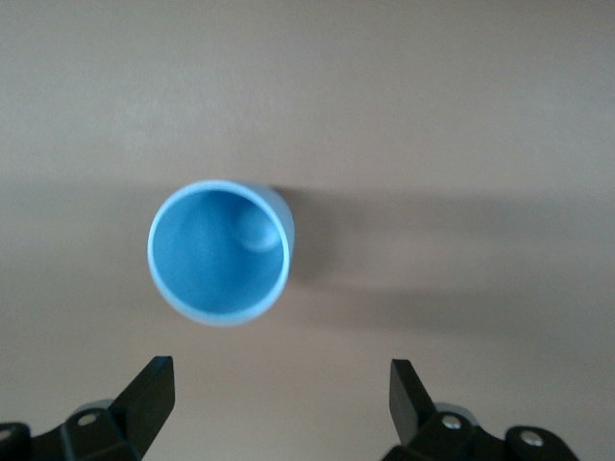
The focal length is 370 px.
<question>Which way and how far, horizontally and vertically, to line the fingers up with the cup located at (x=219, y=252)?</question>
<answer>2.2 inches to the left, 1.2 inches up</answer>
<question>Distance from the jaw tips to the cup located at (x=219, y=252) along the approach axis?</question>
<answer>4.6 inches</answer>
